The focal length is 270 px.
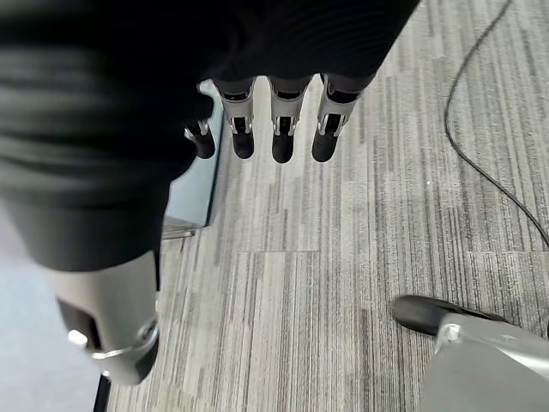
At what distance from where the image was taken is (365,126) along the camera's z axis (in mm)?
713

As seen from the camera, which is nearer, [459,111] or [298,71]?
[298,71]

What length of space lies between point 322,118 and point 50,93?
118 mm

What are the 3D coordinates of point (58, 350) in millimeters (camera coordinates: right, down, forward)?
(-818, 531, 1087)

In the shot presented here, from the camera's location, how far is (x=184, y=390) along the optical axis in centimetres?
90.8

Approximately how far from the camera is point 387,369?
557 millimetres

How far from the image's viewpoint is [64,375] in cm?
109.3

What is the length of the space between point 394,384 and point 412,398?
36mm

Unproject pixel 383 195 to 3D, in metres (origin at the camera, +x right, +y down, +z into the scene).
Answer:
(0.290, -0.056, 0.642)

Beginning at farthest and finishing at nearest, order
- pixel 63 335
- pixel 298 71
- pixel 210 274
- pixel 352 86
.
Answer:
pixel 63 335 > pixel 210 274 > pixel 352 86 > pixel 298 71

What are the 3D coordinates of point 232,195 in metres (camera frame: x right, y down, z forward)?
(-0.109, -0.087, 0.983)

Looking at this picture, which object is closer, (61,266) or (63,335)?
(61,266)

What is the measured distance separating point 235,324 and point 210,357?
5.88 inches

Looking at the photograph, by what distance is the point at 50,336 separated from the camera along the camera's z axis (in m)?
1.07

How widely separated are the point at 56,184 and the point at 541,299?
2.127 ft

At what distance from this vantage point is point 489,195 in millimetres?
518

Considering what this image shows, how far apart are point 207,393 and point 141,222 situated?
0.95 m

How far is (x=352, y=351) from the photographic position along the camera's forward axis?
0.61 meters

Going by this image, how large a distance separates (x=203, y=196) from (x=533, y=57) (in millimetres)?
933

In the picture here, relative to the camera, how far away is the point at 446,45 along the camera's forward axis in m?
0.64

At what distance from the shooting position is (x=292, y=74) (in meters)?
0.08

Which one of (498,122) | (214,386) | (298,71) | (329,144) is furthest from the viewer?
(214,386)

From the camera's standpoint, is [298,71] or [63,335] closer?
[298,71]
